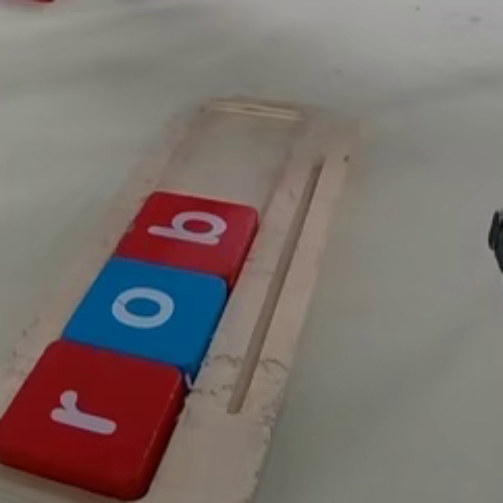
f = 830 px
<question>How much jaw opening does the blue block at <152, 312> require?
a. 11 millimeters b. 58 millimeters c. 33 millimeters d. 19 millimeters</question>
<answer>c</answer>
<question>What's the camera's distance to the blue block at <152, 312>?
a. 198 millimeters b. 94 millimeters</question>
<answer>a</answer>
